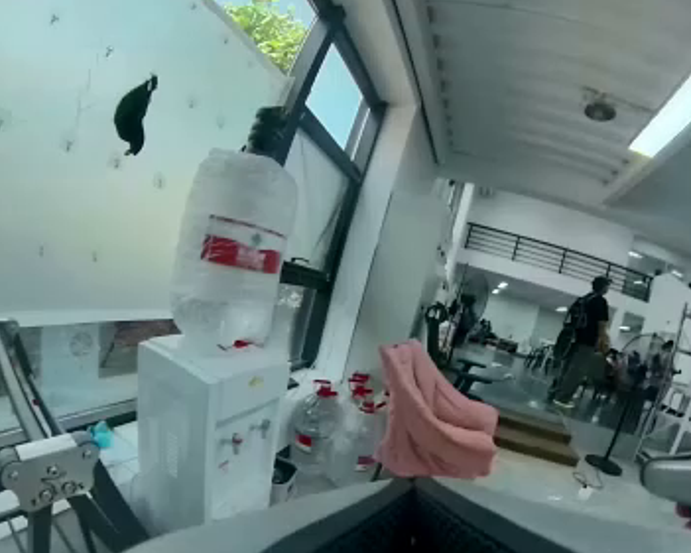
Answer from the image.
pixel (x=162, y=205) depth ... 110.0 centimetres
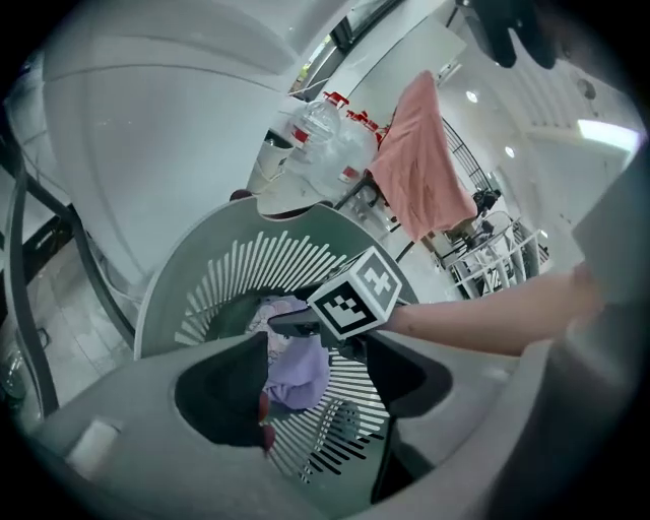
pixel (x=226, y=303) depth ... 29.7 centimetres
